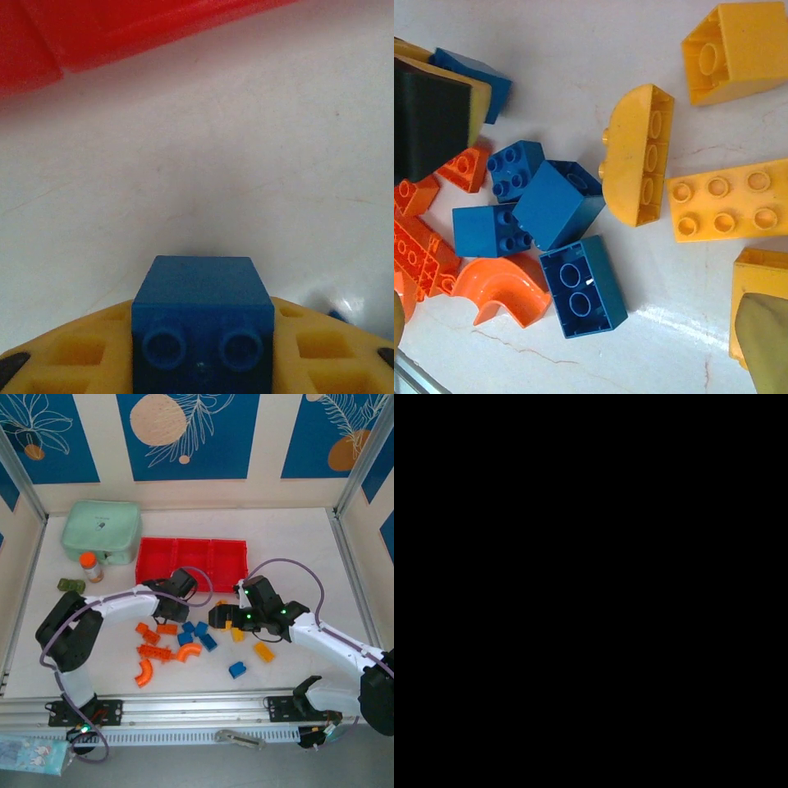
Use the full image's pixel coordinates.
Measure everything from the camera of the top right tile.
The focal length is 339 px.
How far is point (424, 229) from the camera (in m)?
0.276
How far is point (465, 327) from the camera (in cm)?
26.5
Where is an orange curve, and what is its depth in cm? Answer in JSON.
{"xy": [502, 292], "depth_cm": 22.6}
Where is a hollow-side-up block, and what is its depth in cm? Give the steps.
Pixel: (739, 51)
Endpoints: (731, 3), (745, 95)
Size in the image = √((745 − 731)² + (95 − 3)²) = 93 px
True size ≈ 3.7 cm
Distance from the camera = focal length × true size ÷ size in the image = 339 × 3.7 ÷ 93 = 13.5 cm
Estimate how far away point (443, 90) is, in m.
0.159
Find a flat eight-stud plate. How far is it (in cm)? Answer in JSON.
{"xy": [747, 197], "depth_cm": 14.4}
